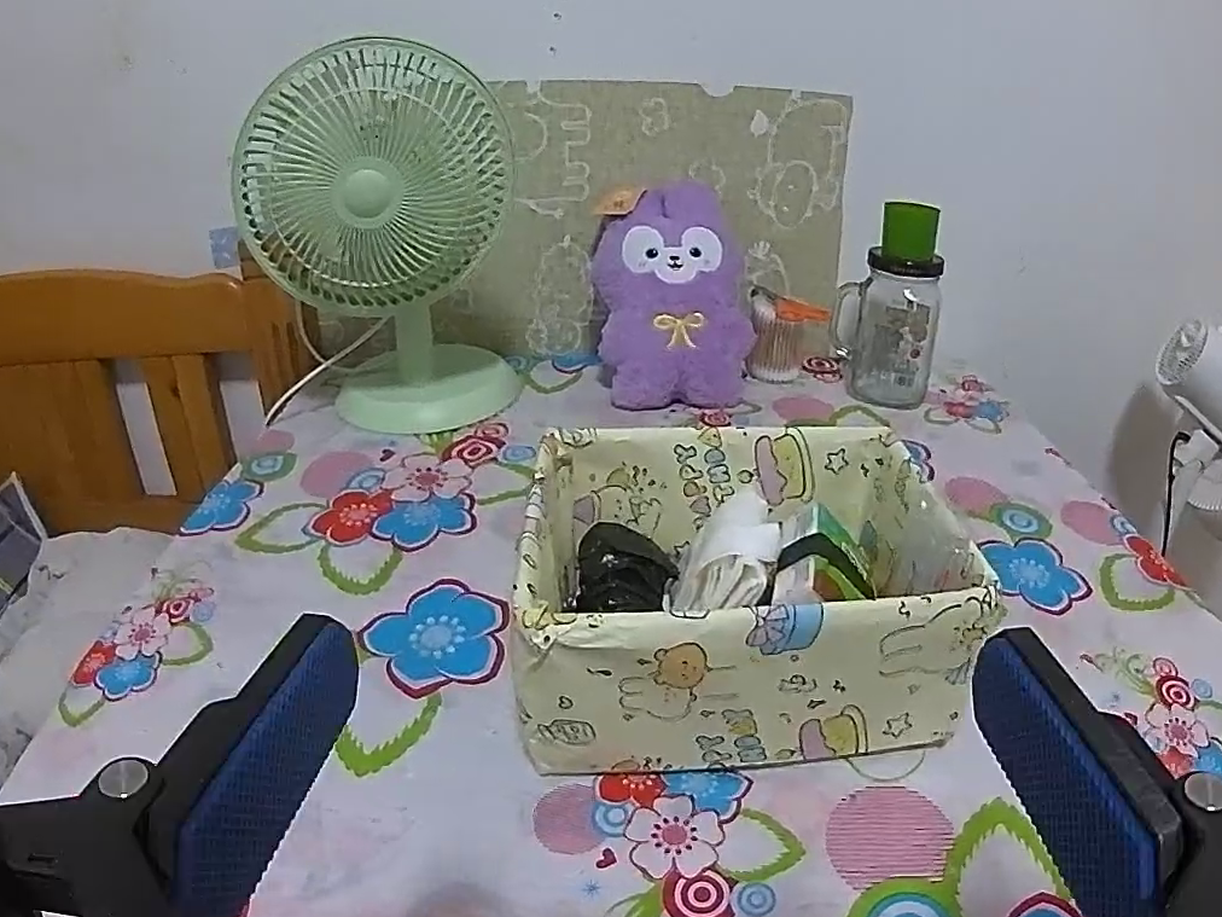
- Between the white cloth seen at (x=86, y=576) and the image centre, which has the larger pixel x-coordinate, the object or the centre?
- The centre
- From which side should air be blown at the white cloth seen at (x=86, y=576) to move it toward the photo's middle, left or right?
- Left
